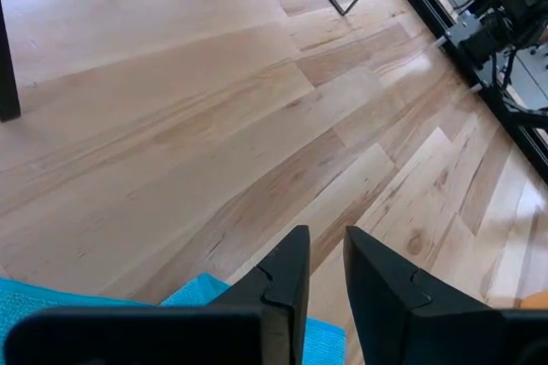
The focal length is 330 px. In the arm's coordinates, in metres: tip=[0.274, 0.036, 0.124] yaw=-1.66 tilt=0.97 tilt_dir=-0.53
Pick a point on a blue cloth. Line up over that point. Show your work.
Blue cloth: pixel (11, 299)
Spot straight below the gripper: (202, 302)
Gap right in the image ≈ -0.098 m
Gap up in the image ≈ -0.008 m
Image right, in the arm's axes = (cos(yaw), sin(yaw)) = (cos(-1.66), sin(-1.66)) = (-0.089, -0.996)
Image up, in the arm's axes = (-sin(yaw), cos(yaw)) = (0.996, -0.089)
Move = gap right × image right + gap up × image up = -0.098 × (-0.089, -0.996) + (-0.008) × (0.996, -0.089) = (0.001, 0.098) m
Target = tip + move = (0.274, 0.036) + (0.001, 0.098) = (0.275, 0.134) m
Distance to move = √(0.001² + 0.098²) = 0.098 m
Lined up already (within 0.02 m)? 0.098 ≥ 0.02, so no
